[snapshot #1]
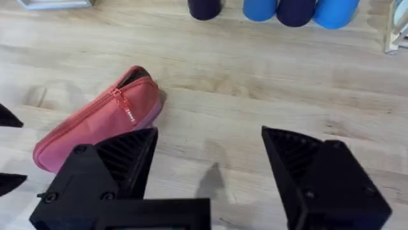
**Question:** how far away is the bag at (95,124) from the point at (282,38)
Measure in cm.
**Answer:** Straight-line distance, the point at (282,38) to the bag at (95,124): 39.2cm.

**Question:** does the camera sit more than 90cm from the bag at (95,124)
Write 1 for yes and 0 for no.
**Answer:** 0

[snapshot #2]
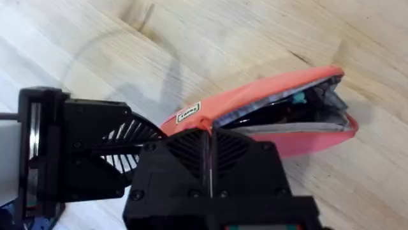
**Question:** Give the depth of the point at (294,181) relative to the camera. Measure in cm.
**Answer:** The point at (294,181) lies at roughly 30.2cm from the camera.

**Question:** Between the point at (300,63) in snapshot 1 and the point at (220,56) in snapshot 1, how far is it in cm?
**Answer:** In the real scene, the point at (220,56) in snapshot 1 and the point at (300,63) in snapshot 1 are separated by 15.9cm, point to point.

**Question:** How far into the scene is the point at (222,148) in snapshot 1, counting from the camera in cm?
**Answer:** The z-distance from the camera to the point at (222,148) in snapshot 1 is 41.4cm.

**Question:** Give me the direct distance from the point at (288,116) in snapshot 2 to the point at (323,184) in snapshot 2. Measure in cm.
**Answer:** The point at (288,116) in snapshot 2 and the point at (323,184) in snapshot 2 are 10.5cm apart.

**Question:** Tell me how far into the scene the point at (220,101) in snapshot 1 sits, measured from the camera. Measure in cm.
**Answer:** The range from the camera to the point at (220,101) in snapshot 1 is 44.8cm.

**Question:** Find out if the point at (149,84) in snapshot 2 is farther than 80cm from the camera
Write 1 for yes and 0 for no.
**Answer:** 0

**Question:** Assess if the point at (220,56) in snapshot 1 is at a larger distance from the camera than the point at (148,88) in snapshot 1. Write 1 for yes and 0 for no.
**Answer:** 1

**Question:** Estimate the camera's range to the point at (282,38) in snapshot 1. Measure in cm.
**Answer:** The distance from the camera to the point at (282,38) in snapshot 1 is 48.5cm.

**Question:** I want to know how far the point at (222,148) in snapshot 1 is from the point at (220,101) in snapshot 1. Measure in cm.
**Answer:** From the point at (222,148) in snapshot 1 to the point at (220,101) in snapshot 1 it is 9.3cm.

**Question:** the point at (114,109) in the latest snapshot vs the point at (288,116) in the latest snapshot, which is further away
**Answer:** Of the point at (114,109) in the latest snapshot and the point at (288,116) in the latest snapshot, the one with the larger depth is the point at (288,116) in the latest snapshot.

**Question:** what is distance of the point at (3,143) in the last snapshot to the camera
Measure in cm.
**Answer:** The image puts the point at (3,143) in the last snapshot at a depth of 15.4cm.

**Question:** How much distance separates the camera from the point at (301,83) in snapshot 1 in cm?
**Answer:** Looking through the camera, the point at (301,83) in snapshot 1 is about 44.3cm away.

